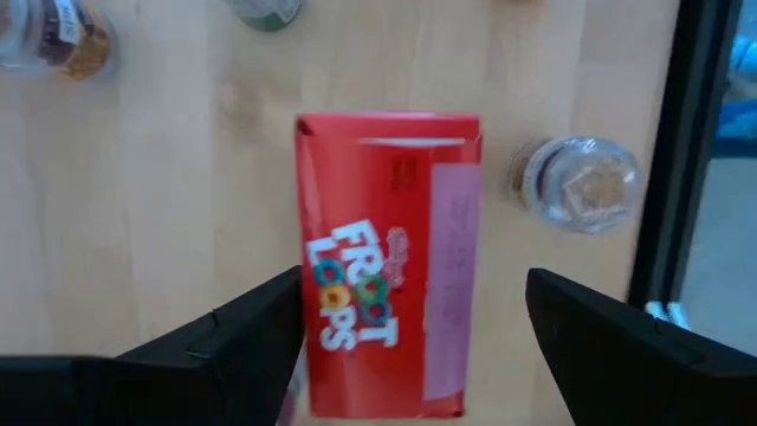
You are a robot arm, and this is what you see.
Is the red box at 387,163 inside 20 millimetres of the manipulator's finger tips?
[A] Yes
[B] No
B
